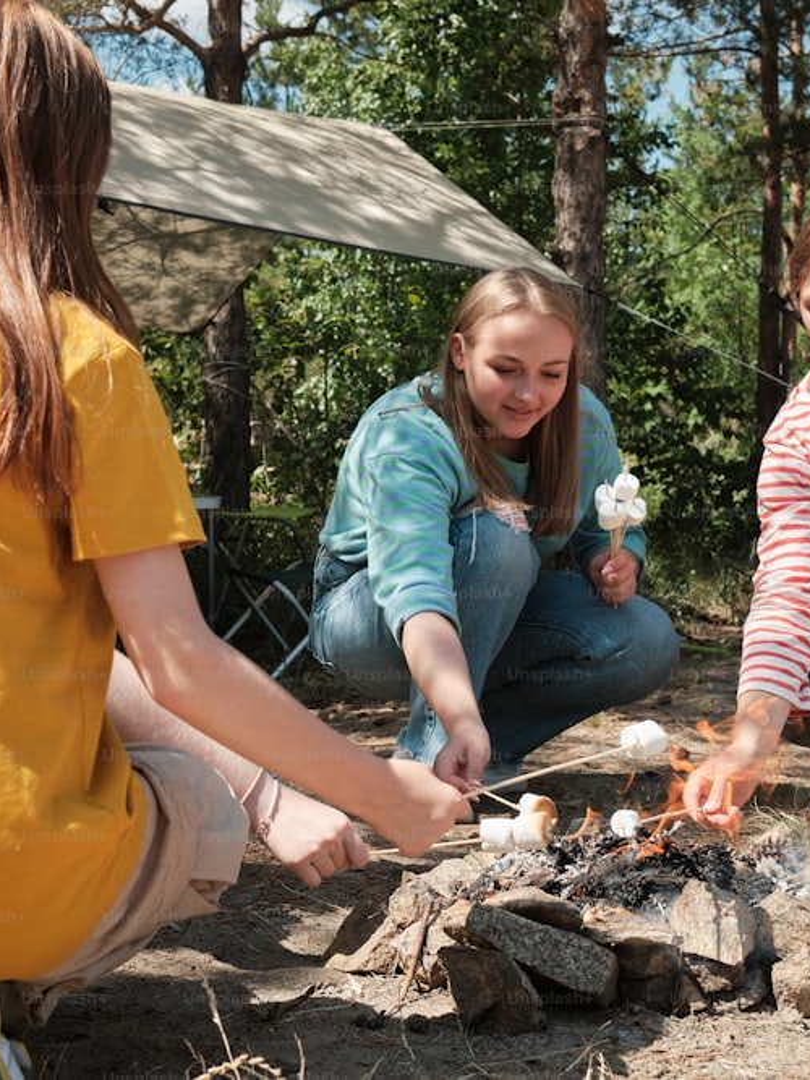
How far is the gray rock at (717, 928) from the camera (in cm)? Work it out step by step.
Opposite edges: (710, 884), (711, 960)
True span ~ 11.5 cm
Span in the image = sqrt((711 - 710)**2 + (960 - 884)**2) = 76 px
Focal length ~ 1370 px
Depth = focal length * true span / span in the image = 1370 * 11.5 / 76 = 207.3 cm
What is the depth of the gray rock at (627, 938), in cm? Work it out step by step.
Opposite edges: (599, 904), (657, 977)
True span ~ 14.1 cm
Span in the image = sqrt((657 - 599)**2 + (977 - 904)**2) = 93 px
Depth = focal length * true span / span in the image = 1370 * 14.1 / 93 = 207.7 cm
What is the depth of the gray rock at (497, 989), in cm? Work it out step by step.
Opposite edges: (439, 951), (543, 1024)
True span ~ 18.5 cm
Span in the image = sqrt((543 - 439)**2 + (1024 - 951)**2) = 127 px
Depth = focal length * true span / span in the image = 1370 * 18.5 / 127 = 199.6 cm
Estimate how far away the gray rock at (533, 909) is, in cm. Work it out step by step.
Opposite edges: (490, 895), (582, 927)
True span ~ 14.6 cm
Span in the image = sqrt((582 - 490)**2 + (927 - 895)**2) = 97 px
Depth = focal length * true span / span in the image = 1370 * 14.6 / 97 = 206.2 cm
